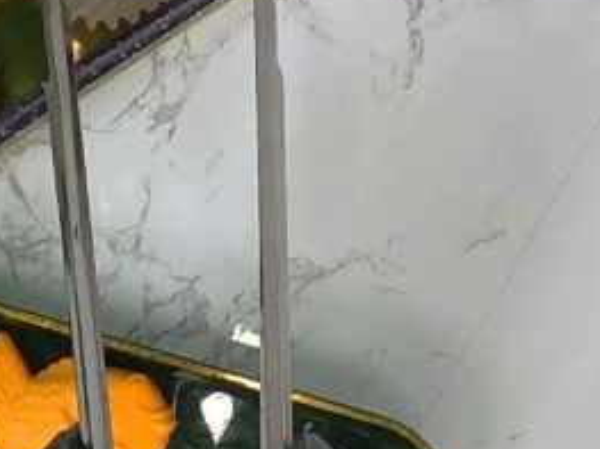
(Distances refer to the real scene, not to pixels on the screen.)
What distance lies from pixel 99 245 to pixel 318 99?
0.241 ft

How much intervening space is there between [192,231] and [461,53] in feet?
0.297

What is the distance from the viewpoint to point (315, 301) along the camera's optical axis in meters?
0.261

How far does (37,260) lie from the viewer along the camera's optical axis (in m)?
0.245

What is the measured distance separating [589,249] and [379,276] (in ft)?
0.210

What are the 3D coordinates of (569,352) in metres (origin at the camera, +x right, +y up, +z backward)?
(0.081, -0.039, -0.278)

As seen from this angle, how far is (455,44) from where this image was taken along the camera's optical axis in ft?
0.862

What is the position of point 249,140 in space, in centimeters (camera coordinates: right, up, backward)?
(-1.4, 2.3, -25.4)

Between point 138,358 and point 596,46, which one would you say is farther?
point 596,46

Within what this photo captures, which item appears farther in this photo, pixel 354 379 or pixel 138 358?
pixel 354 379

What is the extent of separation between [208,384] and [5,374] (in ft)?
0.190

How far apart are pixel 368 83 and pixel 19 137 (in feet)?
0.321

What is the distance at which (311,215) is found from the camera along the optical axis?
25.9 cm

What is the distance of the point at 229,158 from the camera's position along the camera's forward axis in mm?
253

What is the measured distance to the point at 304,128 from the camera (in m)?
0.256

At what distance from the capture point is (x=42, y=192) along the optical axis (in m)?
0.244

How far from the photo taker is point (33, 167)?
242 mm

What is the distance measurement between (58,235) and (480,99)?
4.94 inches

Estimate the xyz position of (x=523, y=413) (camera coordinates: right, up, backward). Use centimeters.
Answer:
(6.8, -5.8, -27.7)

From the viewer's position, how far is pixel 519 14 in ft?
0.871
